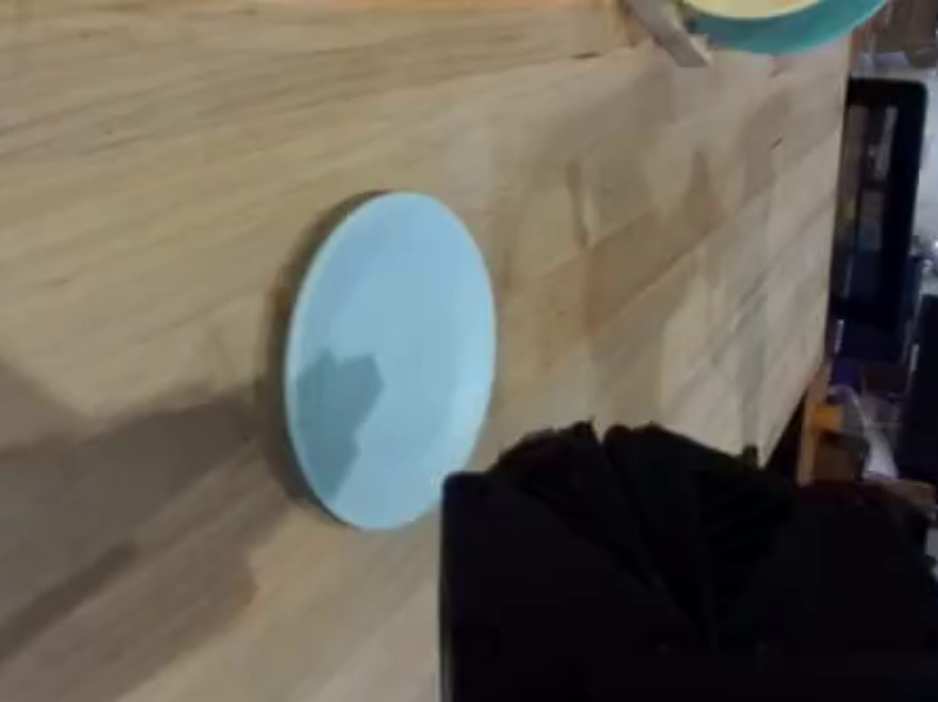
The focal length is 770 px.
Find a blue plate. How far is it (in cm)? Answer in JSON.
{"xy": [392, 337], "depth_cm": 26.1}
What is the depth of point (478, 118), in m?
0.297
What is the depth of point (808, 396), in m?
2.077
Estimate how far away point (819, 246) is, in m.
0.927
